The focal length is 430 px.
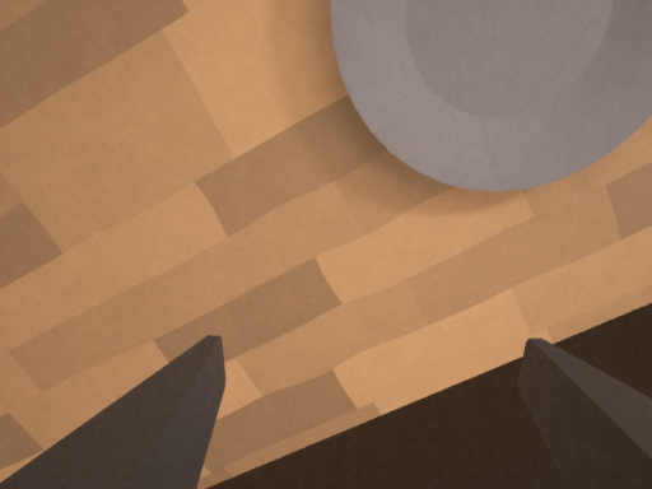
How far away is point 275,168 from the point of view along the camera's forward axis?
1.128ft

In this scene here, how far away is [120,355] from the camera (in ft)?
1.323

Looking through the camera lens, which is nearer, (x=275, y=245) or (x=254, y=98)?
(x=254, y=98)

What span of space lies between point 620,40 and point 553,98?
55 millimetres

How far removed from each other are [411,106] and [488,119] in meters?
0.060

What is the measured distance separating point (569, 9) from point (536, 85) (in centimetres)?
5.2

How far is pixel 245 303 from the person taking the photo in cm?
38.3

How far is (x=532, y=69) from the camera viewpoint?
1.027 ft

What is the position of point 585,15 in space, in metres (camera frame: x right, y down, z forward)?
(0.181, -0.160, 0.301)

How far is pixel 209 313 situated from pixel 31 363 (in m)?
0.182

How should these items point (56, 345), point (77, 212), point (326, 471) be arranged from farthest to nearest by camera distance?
1. point (326, 471)
2. point (56, 345)
3. point (77, 212)

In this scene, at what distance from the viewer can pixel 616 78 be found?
308mm

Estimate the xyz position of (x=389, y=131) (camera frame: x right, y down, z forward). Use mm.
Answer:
(46, -82, 314)

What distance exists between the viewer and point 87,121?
334mm

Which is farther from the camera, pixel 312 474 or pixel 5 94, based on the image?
pixel 312 474

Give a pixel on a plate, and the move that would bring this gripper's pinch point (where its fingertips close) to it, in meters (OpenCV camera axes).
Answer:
[497, 83], offset (0.115, -0.145, 0.215)

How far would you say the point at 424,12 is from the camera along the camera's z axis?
0.302 metres

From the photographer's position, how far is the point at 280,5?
1.004 ft
